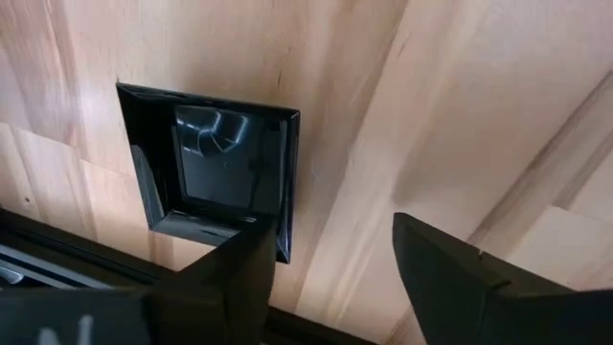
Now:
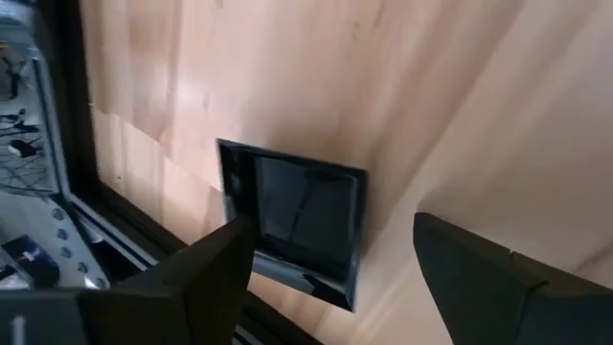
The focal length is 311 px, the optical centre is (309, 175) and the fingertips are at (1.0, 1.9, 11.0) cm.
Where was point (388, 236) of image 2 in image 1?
[348, 186]
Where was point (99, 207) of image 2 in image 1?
[7, 239]
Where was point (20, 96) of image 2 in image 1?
out of view
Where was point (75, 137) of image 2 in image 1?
out of view
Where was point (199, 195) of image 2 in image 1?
[131, 194]
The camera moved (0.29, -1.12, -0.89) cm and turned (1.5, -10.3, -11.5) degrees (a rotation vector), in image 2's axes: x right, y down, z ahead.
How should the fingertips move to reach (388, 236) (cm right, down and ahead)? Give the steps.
Same point in image 1: (348, 186)
Lens distortion: small
Without the rotation = (348, 186) rotated by (-1.5, 10.3, 11.5) degrees = (402, 208)
Disparity in y = 208 - 236 = -28 px
Pixels from centre = 208 - 175 = 33 px
Depth = (focal length * move down - pixels from centre * move ahead) / disparity = (311 * (-1.12) - 33 * (-0.89)) / (-28) = (-348.32 - (-29.37)) / (-28) = -318.95 / (-28) = 11.4 cm
Right of the camera = (x - centre x) * depth / focal length = (388 - 309) * 11.4 / 311 = 2.9 cm
Down from the camera = (y - centre y) * depth / focal length = (236 - 175) * 11.4 / 311 = 2.2 cm
From the fingertips = (right, down, depth) - fingertips = (2.9, 2.2, 11.4) - (1.0, 1.9, 11.0) = (1.9, 0.3, 0.4) cm
Is that point where the fingertips would close? yes
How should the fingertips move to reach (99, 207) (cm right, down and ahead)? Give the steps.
Same point in image 1: (7, 239)
Lens distortion: small
Without the rotation = (7, 239) rotated by (-1.5, 10.3, 11.5) degrees = (93, 190)
Disparity in y = 190 - 207 = -17 px
Pixels from centre = 190 - 175 = 15 px
Depth = (focal length * move down - pixels from centre * move ahead) / disparity = (311 * (-1.12) - 15 * (-0.89)) / (-17) = (-348.32 - (-13.35)) / (-17) = -334.97 / (-17) = 19.7 cm
Right of the camera ~ -13.5 cm
Down from the camera ~ 2.0 cm
From the fingertips = (right, down, depth) - fingertips = (-13.5, 2.0, 19.7) - (1.0, 1.9, 11.0) = (-14.5, 0.1, 8.7) cm
Is that point where the fingertips would close? no
